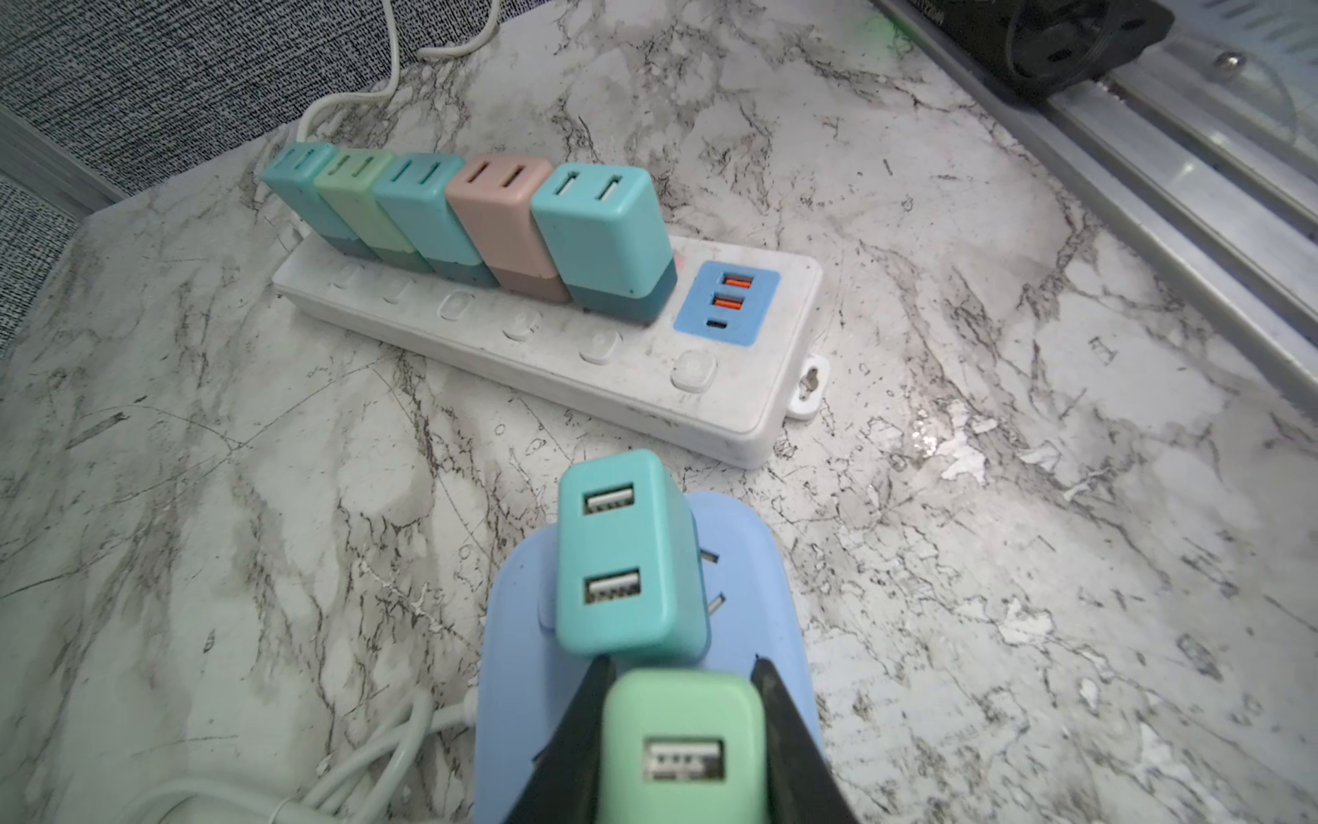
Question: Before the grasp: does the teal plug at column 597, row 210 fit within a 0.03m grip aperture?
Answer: No.

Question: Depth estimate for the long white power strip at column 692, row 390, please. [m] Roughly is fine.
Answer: That's 0.16m.

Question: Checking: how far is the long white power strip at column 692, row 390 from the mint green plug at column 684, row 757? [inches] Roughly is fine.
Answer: It's about 4in.

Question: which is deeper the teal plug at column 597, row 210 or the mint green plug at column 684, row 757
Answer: The farther one is the teal plug.

